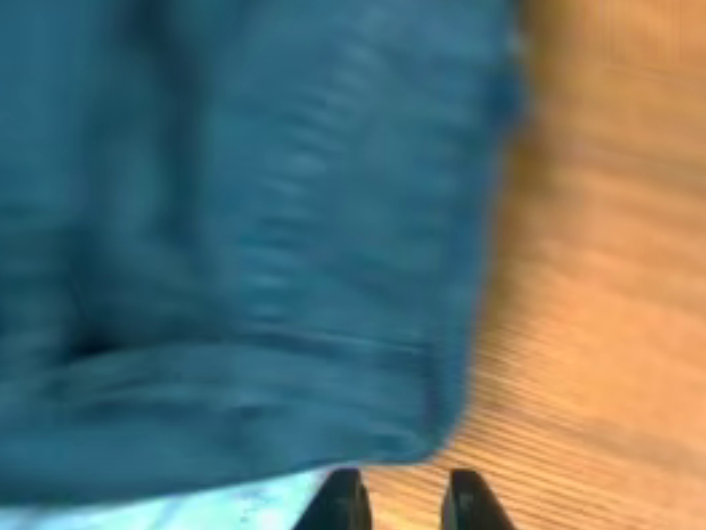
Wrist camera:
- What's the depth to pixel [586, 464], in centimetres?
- I'd say 28.4 cm.
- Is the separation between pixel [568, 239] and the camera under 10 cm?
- no
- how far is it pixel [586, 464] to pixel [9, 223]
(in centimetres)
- 20.0 cm or so.
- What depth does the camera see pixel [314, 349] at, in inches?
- It's 10.7 in away.
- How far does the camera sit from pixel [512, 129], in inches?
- Estimated at 11.7 in.
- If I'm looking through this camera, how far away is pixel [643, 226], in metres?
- 0.296 m from the camera.
